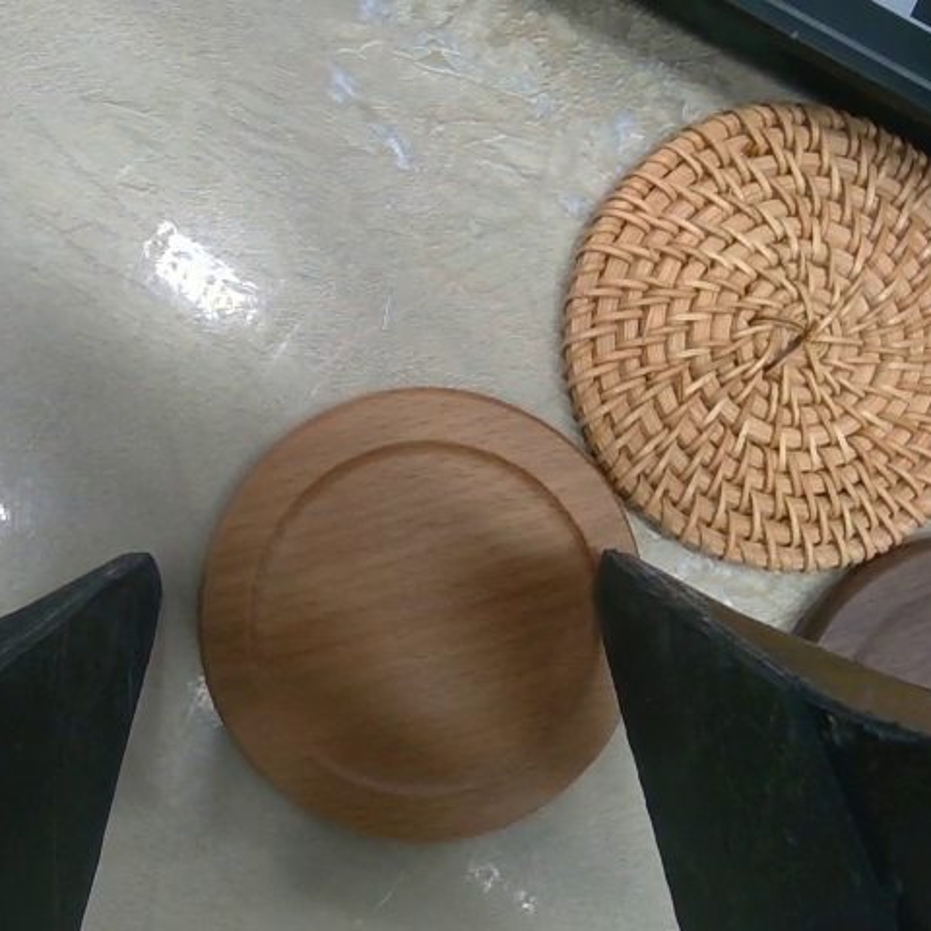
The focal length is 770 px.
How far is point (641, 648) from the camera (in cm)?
12.3
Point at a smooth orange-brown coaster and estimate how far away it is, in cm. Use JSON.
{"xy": [398, 625], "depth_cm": 15.3}
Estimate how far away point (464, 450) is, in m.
0.155
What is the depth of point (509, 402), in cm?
15.9
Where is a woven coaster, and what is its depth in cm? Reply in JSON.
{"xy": [778, 301], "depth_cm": 15.8}
